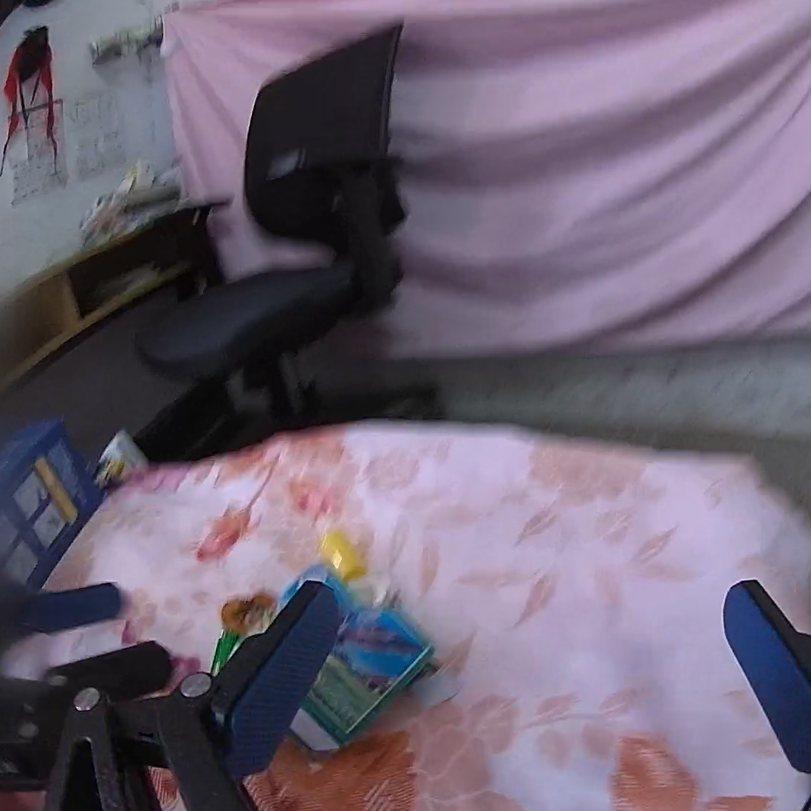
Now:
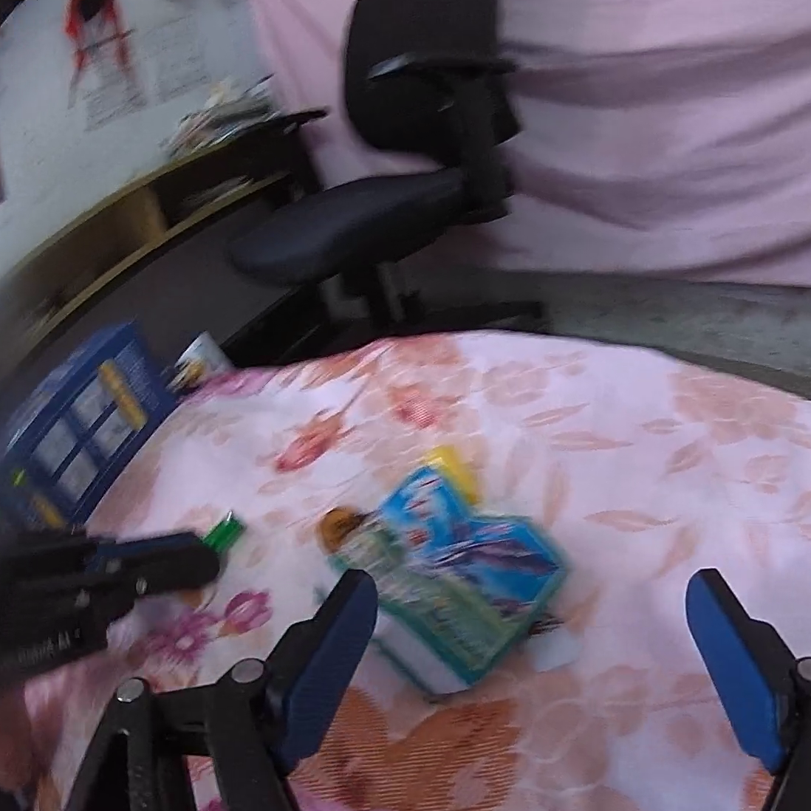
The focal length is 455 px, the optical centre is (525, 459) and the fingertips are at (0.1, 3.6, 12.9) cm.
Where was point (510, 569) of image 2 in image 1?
[374, 649]
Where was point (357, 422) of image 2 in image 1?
[262, 514]
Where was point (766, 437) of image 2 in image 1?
[612, 496]
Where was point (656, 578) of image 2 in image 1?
[519, 625]
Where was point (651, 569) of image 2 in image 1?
[514, 617]
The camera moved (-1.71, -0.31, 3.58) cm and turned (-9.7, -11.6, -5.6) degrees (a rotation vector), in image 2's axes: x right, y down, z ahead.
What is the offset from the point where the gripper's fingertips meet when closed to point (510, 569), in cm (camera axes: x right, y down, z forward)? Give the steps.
In image 1: (374, 649)
Lens distortion: too large to triangulate
Depth: about 13.9 cm
Right of the camera = (x - centre x) * depth / focal length = (510 - 525) * 13.9 / 455 = -0.5 cm
Down from the camera = (y - centre y) * depth / focal length = (569 - 459) * 13.9 / 455 = 3.4 cm
From the fingertips = (right, down, depth) - fingertips = (-0.5, 3.4, 13.9) - (0.1, 3.6, 12.9) = (-0.6, -0.2, 1.0) cm
Between the fingers? maybe
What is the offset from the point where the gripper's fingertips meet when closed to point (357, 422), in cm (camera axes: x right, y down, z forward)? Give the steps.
In image 1: (262, 514)
Lens distortion: too large to triangulate
Depth: about 22.5 cm
Right of the camera: about -8.8 cm
Down from the camera: about -1.9 cm
From the fingertips = (right, down, depth) - fingertips = (-8.8, -1.9, 22.5) - (0.1, 3.6, 12.9) = (-8.9, -5.5, 9.6) cm
Between the fingers? no
